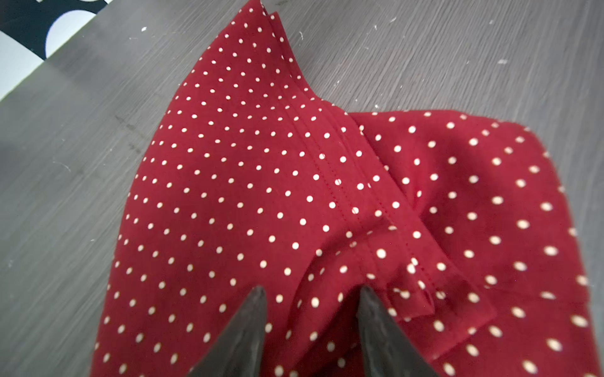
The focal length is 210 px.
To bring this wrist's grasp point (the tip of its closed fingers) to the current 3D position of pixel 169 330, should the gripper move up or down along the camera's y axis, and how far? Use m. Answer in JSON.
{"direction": "down", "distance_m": 0.018}

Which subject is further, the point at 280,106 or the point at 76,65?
the point at 76,65

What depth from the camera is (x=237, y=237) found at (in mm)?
114

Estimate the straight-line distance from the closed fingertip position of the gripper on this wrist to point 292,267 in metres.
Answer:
0.017

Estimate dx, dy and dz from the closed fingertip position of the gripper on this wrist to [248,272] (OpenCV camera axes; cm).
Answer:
(-3.0, -0.8, 1.3)

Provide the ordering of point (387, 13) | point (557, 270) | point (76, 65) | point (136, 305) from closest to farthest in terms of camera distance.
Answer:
point (557, 270), point (136, 305), point (387, 13), point (76, 65)

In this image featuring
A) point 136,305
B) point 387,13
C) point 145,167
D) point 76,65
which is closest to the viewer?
point 136,305

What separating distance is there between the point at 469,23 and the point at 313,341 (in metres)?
0.256

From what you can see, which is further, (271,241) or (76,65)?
(76,65)

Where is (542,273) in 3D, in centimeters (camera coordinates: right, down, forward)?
(9.6, 3.6, 8.7)

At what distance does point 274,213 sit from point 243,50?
0.129 m

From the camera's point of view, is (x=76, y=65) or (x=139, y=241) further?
(x=76, y=65)

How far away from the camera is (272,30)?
176 mm

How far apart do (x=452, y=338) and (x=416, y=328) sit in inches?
0.53

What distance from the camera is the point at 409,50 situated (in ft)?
0.607

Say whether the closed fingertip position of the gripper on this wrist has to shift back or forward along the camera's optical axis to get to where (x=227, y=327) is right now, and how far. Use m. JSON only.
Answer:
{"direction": "back", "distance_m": 0.025}

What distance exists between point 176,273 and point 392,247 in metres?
0.112

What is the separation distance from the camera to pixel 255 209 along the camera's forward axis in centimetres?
11.8

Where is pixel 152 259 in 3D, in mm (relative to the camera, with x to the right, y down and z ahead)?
(-87, 41, 118)

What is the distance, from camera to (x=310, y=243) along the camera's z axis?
0.107 meters

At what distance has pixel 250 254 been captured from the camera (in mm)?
110

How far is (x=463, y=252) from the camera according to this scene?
9.9 cm

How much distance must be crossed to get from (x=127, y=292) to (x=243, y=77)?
14.8cm

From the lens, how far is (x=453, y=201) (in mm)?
105

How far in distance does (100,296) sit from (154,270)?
84 mm

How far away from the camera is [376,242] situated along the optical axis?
100 millimetres

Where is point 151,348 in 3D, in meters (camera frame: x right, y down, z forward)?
(-0.076, 0.076, 0.102)
